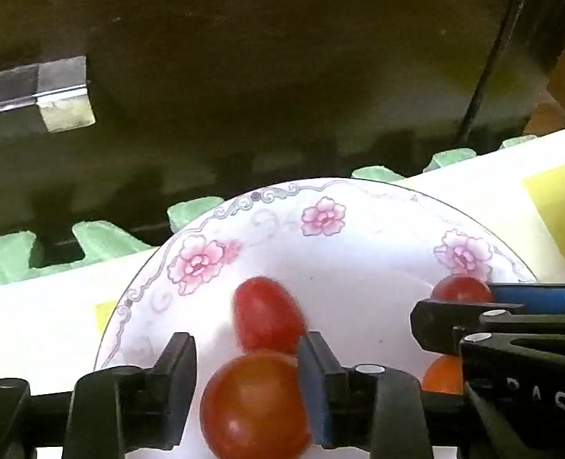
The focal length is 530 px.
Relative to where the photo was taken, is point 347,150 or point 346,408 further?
point 347,150

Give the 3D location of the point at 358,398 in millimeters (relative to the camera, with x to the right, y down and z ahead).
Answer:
(17, 36, 110)

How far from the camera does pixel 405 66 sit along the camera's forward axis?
0.745 feet

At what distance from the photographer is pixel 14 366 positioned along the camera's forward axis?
0.664 ft

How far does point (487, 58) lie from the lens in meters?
0.236

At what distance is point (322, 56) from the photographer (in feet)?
0.689

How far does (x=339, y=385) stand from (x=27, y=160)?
6.43 inches

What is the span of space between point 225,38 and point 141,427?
142 millimetres

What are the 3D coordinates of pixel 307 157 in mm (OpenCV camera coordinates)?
(12, -35, 257)

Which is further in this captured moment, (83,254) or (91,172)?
(83,254)

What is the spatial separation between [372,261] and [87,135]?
0.132 m

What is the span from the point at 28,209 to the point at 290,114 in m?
0.128

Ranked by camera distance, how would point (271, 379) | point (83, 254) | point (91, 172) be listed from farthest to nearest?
point (83, 254) → point (91, 172) → point (271, 379)

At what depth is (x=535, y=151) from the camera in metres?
0.282

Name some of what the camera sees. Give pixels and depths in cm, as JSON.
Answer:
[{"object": "red tomato", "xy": [266, 317], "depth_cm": 19.8}, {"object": "larger tomato", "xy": [255, 413], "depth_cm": 16.6}]

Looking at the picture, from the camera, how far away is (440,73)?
23.8cm

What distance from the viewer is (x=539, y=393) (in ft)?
0.309

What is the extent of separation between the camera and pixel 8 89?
0.537ft
